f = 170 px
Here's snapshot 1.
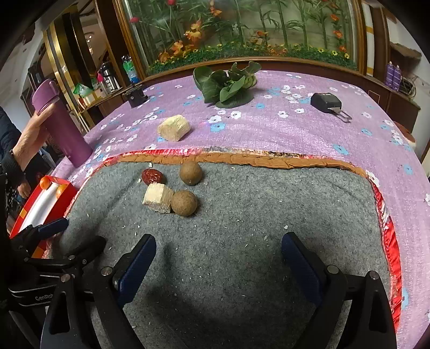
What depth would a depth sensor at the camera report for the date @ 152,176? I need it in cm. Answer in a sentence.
The distance between the lens and the date @ 152,176 is 16.4 cm.

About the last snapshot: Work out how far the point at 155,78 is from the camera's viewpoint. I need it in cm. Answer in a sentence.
The point at 155,78 has a depth from the camera of 111.5 cm.

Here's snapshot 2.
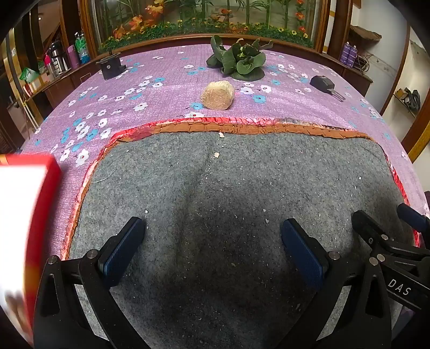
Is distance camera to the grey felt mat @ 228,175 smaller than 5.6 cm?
No

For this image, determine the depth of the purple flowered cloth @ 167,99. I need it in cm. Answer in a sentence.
The range from the camera to the purple flowered cloth @ 167,99 is 22.0 cm.

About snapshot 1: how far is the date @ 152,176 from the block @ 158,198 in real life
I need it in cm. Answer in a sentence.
The distance of the block @ 158,198 from the date @ 152,176 is about 4.2 cm.

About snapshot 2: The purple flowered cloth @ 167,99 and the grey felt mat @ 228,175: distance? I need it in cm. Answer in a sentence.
The grey felt mat @ 228,175 lies at a distance from the purple flowered cloth @ 167,99 of about 16.1 cm.

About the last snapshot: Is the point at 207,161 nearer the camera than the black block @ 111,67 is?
Yes

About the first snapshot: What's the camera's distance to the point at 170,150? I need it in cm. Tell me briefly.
The point at 170,150 sits 20.3 cm from the camera.

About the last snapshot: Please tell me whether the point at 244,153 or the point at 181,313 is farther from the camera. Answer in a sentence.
Of the point at 244,153 and the point at 181,313, the camera is farther from the point at 244,153.

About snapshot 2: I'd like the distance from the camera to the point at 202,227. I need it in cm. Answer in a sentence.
The z-distance from the camera to the point at 202,227 is 11.1 cm.

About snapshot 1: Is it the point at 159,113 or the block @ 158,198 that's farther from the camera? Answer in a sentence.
Between the point at 159,113 and the block @ 158,198, the more distant from the lens is the point at 159,113.

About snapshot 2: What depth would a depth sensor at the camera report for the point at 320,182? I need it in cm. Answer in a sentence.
The photo places the point at 320,182 at a depth of 13.3 cm.

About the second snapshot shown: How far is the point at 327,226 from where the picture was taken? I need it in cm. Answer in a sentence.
Relative to the camera, the point at 327,226 sits at a depth of 10.8 cm.

